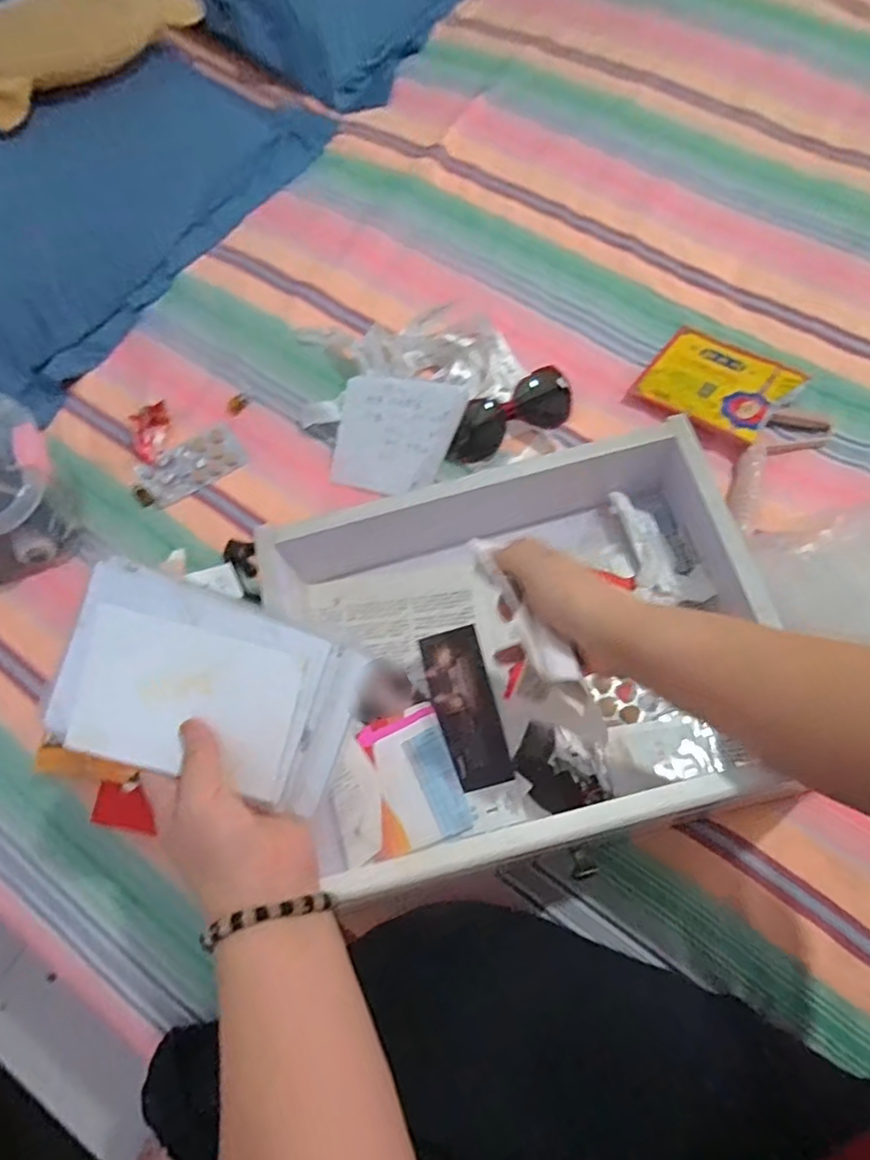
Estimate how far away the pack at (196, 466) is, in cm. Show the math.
Opposite edges: (136, 496), (238, 440)
Physical size ≈ 12.4 cm
Apparent size = √((238 − 136)² + (496 − 440)²) = 116 px
Focal length ≈ 640 px
Distance = focal length × physical size / apparent size = 640 × 12.4 / 116 = 68.4 cm
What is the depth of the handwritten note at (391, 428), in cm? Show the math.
Opposite edges: (339, 404), (468, 404)
Physical size ≈ 12.8 cm
Apparent size = 468 − 339 = 129 px
Distance = focal length × physical size / apparent size = 640 × 12.8 / 129 = 63.5 cm
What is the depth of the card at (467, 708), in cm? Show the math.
Opposite edges: (441, 632), (489, 788)
Physical size ≈ 13.9 cm
Apparent size = √((489 − 441)² + (788 − 632)²) = 163 px
Distance = focal length × physical size / apparent size = 640 × 13.9 / 163 = 54.6 cm
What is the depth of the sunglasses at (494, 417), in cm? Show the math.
Opposite edges: (448, 446), (571, 389)
Physical size ≈ 14.1 cm
Apparent size = √((571 − 448)² + (446 − 389)²) = 136 px
Distance = focal length × physical size / apparent size = 640 × 14.1 / 136 = 66.4 cm
